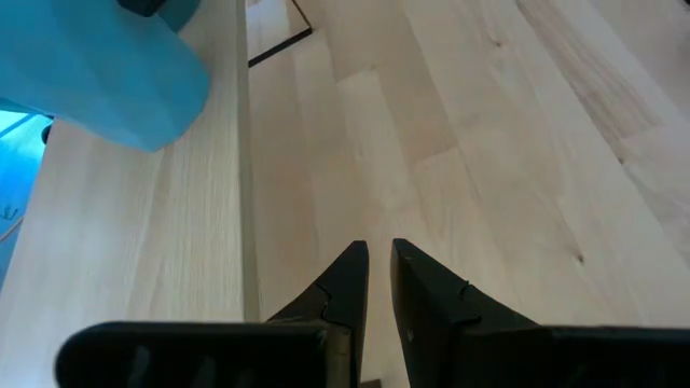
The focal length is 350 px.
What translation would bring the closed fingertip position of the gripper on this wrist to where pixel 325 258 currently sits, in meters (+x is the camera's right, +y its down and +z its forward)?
(-0.031, 0.035, 0.200)

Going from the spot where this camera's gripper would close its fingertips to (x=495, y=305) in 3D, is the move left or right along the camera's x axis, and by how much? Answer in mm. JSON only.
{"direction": "right", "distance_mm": 18}

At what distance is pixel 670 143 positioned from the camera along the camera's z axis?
0.236m

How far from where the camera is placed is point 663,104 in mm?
247

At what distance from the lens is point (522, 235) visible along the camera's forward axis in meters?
0.251

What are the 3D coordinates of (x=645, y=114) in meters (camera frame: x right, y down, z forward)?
(0.214, -0.060, 0.249)

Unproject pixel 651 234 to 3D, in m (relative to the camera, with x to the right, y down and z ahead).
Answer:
(0.194, 0.024, 0.220)

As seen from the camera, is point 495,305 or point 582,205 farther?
point 582,205

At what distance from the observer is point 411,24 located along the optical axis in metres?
0.376

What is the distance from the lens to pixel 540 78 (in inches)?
11.48

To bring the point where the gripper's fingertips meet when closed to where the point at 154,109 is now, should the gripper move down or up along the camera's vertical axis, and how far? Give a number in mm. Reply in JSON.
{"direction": "up", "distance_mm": 68}

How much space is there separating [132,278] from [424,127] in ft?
0.830

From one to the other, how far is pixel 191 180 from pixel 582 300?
252 mm

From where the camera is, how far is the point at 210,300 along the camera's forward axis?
0.512 feet

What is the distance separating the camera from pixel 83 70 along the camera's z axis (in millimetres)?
157

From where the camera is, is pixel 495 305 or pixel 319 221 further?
pixel 319 221

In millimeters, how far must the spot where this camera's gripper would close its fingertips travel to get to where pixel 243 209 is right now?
89

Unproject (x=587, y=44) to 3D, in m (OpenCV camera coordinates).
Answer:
(0.199, -0.127, 0.287)

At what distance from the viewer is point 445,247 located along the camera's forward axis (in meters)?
0.270

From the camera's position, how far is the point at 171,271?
0.173 m

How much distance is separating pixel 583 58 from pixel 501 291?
8.00 inches

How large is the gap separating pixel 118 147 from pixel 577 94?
1.142 feet

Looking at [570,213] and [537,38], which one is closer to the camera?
[570,213]

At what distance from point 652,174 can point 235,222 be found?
0.269 m

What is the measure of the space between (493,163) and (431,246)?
0.084 metres

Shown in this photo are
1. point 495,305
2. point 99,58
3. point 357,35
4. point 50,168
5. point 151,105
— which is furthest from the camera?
point 357,35

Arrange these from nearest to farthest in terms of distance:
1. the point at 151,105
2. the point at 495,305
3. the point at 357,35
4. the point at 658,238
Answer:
1. the point at 495,305
2. the point at 151,105
3. the point at 658,238
4. the point at 357,35
